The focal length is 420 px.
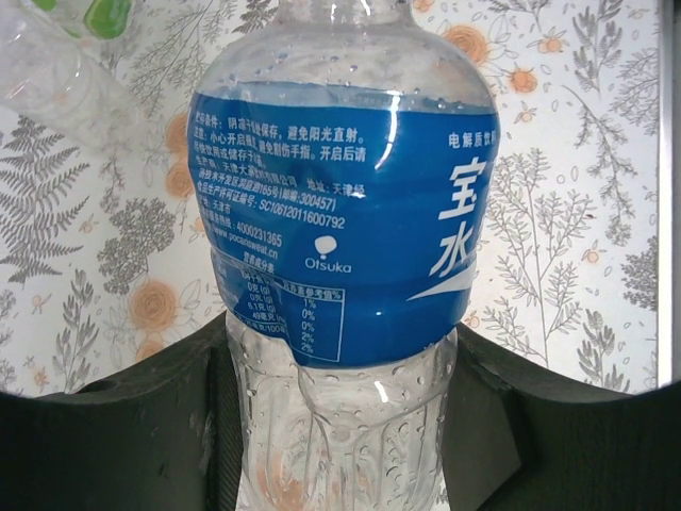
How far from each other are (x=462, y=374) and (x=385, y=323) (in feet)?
0.111

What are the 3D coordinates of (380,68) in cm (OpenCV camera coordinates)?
(0.7, -2.8, 6.2)

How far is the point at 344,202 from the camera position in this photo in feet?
0.204

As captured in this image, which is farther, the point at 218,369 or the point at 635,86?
the point at 635,86

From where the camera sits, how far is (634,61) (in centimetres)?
32.0

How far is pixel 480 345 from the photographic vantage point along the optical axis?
0.324 feet

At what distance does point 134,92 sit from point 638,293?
43.7cm

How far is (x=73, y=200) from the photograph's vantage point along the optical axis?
1.169 ft

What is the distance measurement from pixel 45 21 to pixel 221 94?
0.937ft

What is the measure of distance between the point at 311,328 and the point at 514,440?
0.123ft

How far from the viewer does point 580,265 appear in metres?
0.305

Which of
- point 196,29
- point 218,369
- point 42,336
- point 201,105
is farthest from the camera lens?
point 196,29

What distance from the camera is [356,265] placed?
6.6 centimetres

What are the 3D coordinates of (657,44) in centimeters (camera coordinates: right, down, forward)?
(24.8, -16.4, 32.0)

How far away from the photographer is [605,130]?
0.316 metres

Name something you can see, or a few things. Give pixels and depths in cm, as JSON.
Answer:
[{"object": "bottle", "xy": [341, 212], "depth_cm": 6.3}]

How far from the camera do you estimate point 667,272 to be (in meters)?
0.298

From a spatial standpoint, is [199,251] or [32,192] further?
[32,192]
